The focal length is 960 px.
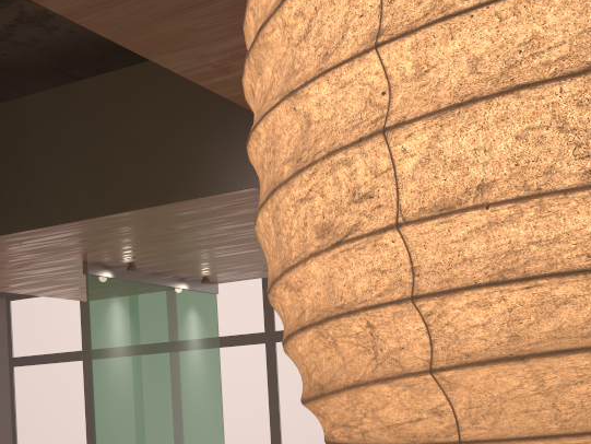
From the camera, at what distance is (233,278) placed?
5.90 metres

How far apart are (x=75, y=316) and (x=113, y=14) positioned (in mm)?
7295

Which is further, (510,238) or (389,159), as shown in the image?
(389,159)

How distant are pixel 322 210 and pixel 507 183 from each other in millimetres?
85

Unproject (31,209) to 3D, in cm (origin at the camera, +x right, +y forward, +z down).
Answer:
(-112, 406, -6)

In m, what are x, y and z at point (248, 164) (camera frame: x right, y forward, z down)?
(-0.17, 3.62, -0.21)

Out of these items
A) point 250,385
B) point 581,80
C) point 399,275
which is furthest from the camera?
point 250,385

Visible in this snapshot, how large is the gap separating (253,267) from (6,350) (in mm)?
5170

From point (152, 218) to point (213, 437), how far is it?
2.24m

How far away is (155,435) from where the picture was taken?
524 cm

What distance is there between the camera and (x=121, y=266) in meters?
5.16

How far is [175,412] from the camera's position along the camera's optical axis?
17.9 feet

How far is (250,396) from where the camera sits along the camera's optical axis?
8.42m

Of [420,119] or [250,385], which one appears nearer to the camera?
[420,119]

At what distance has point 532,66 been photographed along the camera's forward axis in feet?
1.02

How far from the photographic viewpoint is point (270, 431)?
326 inches

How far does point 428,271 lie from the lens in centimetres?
34

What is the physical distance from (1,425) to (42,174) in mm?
6361

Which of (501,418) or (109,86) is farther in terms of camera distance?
(109,86)

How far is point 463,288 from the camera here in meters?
0.32

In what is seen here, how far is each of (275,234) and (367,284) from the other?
76mm

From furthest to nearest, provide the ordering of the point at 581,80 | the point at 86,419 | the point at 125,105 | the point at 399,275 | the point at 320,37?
the point at 86,419 → the point at 125,105 → the point at 320,37 → the point at 399,275 → the point at 581,80

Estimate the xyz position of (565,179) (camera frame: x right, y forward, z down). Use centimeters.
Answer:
(8, 30, -1)
